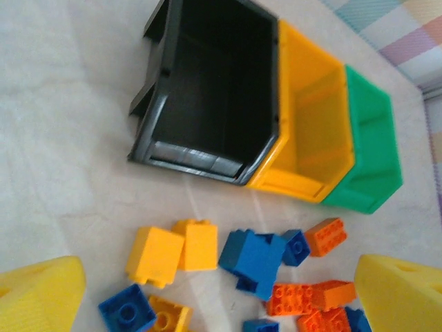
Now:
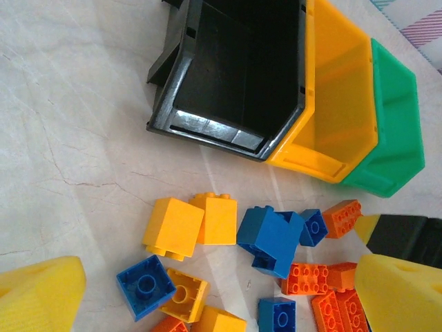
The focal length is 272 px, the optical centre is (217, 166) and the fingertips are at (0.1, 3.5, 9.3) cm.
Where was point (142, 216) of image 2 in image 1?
[125, 245]
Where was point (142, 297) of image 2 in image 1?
[124, 326]
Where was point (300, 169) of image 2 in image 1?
[280, 191]
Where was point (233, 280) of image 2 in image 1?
[217, 304]
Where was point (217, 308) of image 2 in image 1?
out of view
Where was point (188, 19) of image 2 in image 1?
[164, 59]
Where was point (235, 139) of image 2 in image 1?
[214, 166]
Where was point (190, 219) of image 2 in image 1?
[171, 246]
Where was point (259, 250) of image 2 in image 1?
[240, 273]
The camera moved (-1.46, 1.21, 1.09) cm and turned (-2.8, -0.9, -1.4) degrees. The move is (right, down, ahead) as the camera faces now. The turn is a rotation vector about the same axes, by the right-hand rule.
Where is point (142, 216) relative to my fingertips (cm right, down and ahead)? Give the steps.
Match in image 1: (125, 245)
Lens distortion: small
Corrected for the turn = (125, 245) rotated by (2.8, 0.9, 1.4) degrees = (129, 228)
Shift in x = 129 − 142 = -13 px
Pixels from centre = 129 − 217 = -88 px
Depth = (focal length × move right − pixels from centre × move ahead) ÷ shift = (272 × (-1.46) − (-88) × 1.09) ÷ (-13) = (-397.12 − (-95.92)) ÷ (-13) = -301.2 ÷ (-13) = 23.2 cm
Right of the camera = (x − centre x) × depth ÷ focal length = (142 − 217) × 23.2 ÷ 272 = -6.4 cm
Down from the camera = (y − centre y) × depth ÷ focal length = (216 − 166) × 23.2 ÷ 272 = 4.3 cm
From the fingertips = (right, down, depth) − fingertips = (-6.4, 4.3, 23.2) − (0.1, 3.5, 9.3) = (-6.5, 0.8, 13.9) cm
If I closed now, would that point be between the fingertips? no
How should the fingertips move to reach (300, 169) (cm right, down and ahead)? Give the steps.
Match in image 1: (280, 191)
Lens distortion: small
Corrected for the turn = (280, 191) rotated by (2.8, 0.9, 1.4) degrees = (284, 179)
Shift in x = 284 − 300 = -16 px
Pixels from centre = 284 − 217 = 67 px
Depth = (focal length × move right − pixels from centre × move ahead) ÷ shift = (272 × (-1.46) − 67 × 1.09) ÷ (-16) = (-397.12 − 73.03) ÷ (-16) = -470.15 ÷ (-16) = 29.4 cm
Right of the camera ≈ 9.1 cm
Down from the camera ≈ 0.2 cm
From the fingertips = (right, down, depth) − fingertips = (9.1, 0.2, 29.4) − (0.1, 3.5, 9.3) = (9.0, -3.3, 20.1) cm
If I closed now, would that point be between the fingertips? no
